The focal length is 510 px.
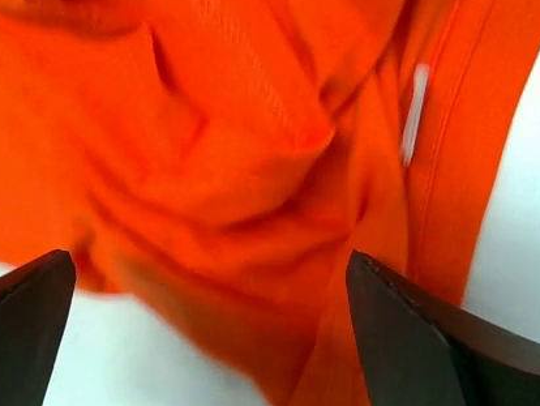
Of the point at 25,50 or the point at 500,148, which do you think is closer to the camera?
the point at 500,148

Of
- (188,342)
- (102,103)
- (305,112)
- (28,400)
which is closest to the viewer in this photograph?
(28,400)

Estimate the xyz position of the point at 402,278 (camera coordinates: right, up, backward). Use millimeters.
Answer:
(31, -18, -123)

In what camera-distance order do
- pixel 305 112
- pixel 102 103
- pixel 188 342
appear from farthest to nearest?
pixel 188 342, pixel 102 103, pixel 305 112

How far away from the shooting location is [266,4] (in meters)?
0.167

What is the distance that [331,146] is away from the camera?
17.6 cm

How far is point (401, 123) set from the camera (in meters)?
0.169

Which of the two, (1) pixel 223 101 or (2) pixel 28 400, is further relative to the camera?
(1) pixel 223 101

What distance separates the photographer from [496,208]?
173mm

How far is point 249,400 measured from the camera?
20.8cm

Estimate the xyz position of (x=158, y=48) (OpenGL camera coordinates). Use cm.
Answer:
(-4.1, 5.6, -18.3)

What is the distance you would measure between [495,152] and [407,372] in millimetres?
94

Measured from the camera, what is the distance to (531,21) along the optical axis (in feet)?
0.531

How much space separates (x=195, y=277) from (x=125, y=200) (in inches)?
1.49

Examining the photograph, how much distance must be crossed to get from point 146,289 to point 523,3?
0.512 ft

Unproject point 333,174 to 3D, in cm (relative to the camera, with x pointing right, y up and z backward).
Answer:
(2.1, 1.0, -17.8)

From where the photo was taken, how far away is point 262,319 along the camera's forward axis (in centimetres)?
18.4

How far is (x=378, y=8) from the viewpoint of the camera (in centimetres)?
15.4

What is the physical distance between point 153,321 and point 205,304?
45 millimetres

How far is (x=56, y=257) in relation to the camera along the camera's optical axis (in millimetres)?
134

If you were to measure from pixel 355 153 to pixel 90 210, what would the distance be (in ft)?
0.316

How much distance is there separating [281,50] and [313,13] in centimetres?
1.5

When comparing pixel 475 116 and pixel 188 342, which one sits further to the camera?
pixel 188 342
